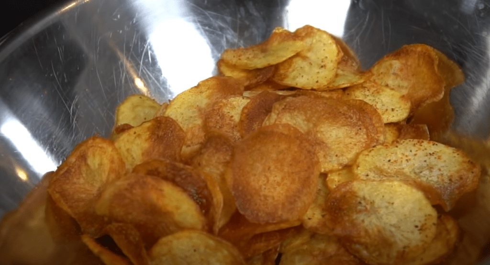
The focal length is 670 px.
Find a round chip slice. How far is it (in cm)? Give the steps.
Location: (274, 174)
Edge pixels: (264, 222), (284, 124)
Span in pixels = √((284 - 264)² + (222 - 124)²) = 100 px
Actual span ≈ 4.7 cm
Depth = focal length × actual span / span in pixels = 670 × 4.7 / 100 = 31.5 cm
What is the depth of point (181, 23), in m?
0.416
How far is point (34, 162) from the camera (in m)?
0.353
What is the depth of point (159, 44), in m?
0.410
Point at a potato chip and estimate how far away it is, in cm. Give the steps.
Location: (422, 168)
Edge pixels: (359, 156), (477, 179)
Span in pixels = √((477 - 359)² + (179 - 156)²) = 120 px
Actual span ≈ 5.9 cm
Depth = focal length × actual span / span in pixels = 670 × 5.9 / 120 = 32.9 cm
